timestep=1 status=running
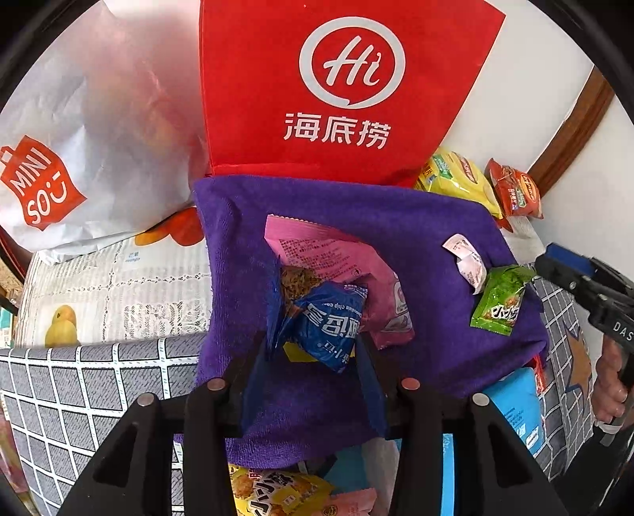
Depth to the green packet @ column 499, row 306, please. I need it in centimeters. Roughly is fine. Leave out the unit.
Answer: 19
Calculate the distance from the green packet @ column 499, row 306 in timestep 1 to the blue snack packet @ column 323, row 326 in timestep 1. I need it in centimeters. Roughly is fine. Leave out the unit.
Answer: 20
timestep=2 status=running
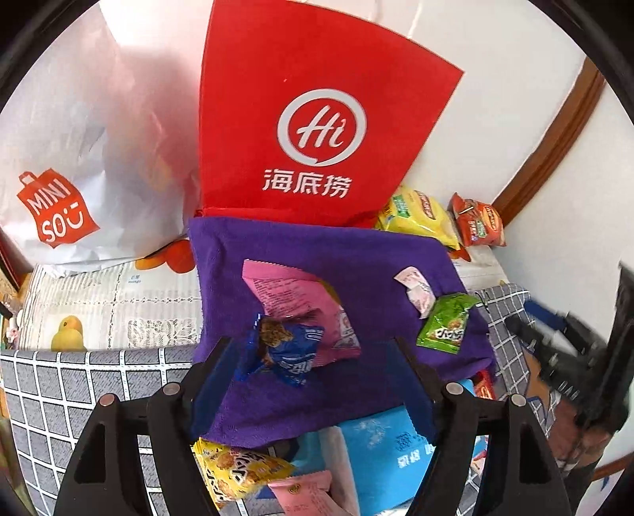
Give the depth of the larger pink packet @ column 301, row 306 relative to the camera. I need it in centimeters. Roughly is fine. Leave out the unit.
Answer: 19
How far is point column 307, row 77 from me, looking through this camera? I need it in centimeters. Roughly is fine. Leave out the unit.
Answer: 15
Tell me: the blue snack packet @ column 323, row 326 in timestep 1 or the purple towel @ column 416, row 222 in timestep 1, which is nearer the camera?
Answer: blue snack packet
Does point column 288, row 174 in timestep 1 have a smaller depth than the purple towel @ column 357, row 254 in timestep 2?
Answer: yes
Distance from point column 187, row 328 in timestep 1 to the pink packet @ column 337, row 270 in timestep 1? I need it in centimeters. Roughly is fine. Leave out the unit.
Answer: 12
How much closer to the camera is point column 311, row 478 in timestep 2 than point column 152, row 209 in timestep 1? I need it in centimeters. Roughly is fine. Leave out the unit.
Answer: 4
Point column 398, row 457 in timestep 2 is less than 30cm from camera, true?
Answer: yes
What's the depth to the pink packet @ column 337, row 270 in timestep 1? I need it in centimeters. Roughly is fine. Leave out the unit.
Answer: 14
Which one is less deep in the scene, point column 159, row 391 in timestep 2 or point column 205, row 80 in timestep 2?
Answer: point column 159, row 391 in timestep 2
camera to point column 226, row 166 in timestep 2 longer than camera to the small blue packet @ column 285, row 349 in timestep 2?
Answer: yes
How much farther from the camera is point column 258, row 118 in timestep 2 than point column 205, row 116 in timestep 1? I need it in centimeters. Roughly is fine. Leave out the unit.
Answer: 3
